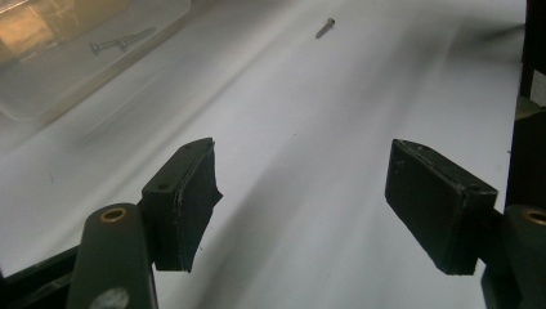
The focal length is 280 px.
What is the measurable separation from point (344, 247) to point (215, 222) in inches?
2.68

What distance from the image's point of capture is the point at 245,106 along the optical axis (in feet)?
0.589

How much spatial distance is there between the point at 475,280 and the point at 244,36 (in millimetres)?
215

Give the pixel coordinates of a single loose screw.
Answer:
(326, 27)

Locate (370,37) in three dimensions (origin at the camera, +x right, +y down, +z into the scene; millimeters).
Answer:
(83, -100, 238)

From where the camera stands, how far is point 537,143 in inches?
8.40

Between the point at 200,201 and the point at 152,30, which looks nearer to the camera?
the point at 200,201

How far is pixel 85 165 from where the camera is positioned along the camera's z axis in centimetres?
14.3

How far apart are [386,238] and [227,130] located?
110mm

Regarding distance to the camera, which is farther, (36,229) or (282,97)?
(282,97)

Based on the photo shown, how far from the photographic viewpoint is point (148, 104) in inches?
6.59

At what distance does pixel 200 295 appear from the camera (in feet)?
0.406

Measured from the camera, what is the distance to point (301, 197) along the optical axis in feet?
0.511

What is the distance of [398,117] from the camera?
19.9 cm

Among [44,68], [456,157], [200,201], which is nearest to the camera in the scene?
[200,201]

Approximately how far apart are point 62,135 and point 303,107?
5.52 inches

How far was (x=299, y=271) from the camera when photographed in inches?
5.38

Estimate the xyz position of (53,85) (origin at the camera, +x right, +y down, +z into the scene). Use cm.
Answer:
(-12.8, -4.0, 16.2)
